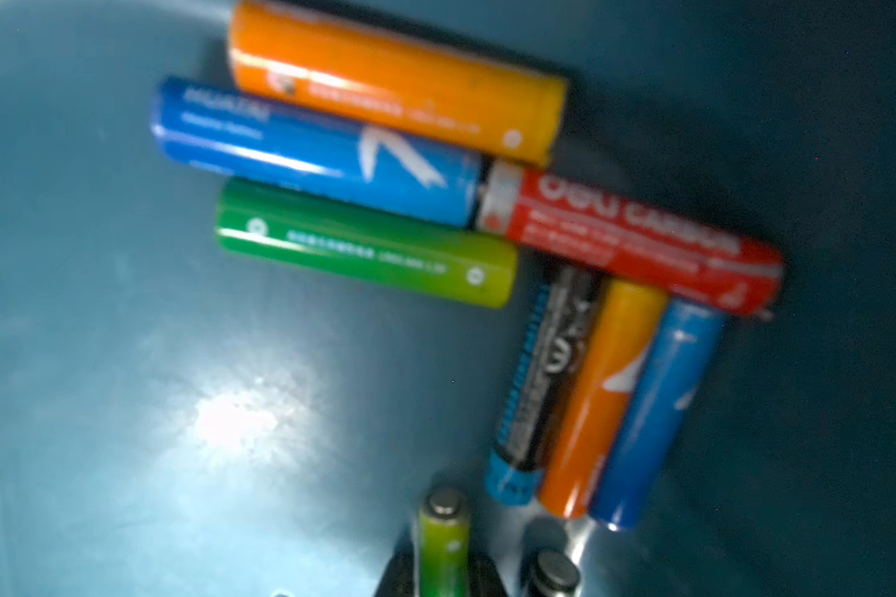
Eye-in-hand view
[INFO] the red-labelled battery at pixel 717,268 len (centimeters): 4.5
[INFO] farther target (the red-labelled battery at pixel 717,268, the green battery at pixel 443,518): green battery
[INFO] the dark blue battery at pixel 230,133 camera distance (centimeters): 5.6
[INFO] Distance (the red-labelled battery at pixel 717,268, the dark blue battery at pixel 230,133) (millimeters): 70
